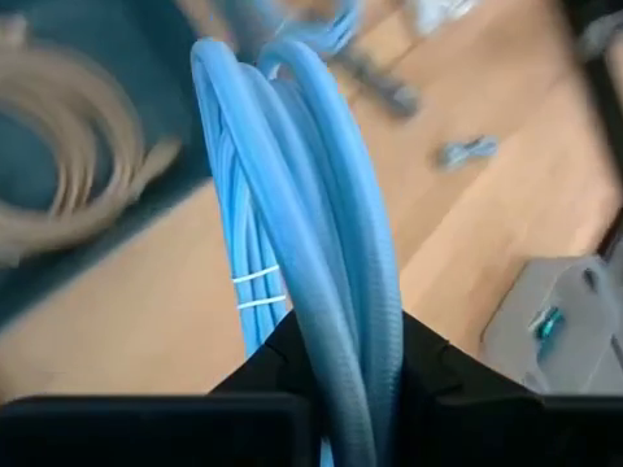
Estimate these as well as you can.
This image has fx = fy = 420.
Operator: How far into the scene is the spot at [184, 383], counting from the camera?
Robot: The depth is 37.1 cm.
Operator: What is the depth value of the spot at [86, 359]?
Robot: Approximately 32.7 cm.
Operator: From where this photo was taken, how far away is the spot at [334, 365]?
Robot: Roughly 6.1 cm.
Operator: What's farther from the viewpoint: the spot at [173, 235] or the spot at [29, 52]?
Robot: The farther one is the spot at [173, 235].
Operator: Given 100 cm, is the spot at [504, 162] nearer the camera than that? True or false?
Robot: True
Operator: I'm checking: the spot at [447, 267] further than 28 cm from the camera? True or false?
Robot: True
